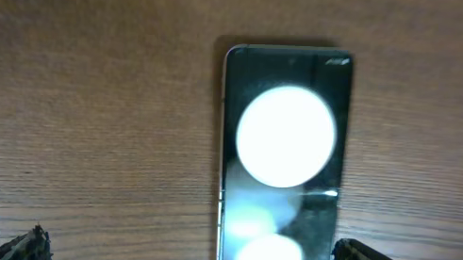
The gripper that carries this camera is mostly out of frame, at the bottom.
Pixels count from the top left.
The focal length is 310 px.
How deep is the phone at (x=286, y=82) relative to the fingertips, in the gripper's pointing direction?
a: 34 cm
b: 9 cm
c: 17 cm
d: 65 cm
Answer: b
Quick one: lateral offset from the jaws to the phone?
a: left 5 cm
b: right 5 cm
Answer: b
